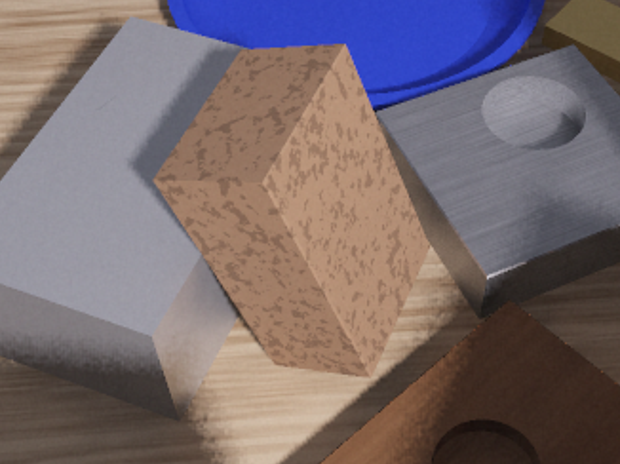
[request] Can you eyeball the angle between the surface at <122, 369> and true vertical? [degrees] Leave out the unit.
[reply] 0
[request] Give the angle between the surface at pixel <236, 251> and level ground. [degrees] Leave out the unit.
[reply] 90
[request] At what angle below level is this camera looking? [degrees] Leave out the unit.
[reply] 51
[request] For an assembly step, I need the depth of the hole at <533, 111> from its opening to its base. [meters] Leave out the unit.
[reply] 0.011
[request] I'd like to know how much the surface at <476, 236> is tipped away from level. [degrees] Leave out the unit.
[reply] 1
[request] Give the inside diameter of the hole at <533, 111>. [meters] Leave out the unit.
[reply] 0.032
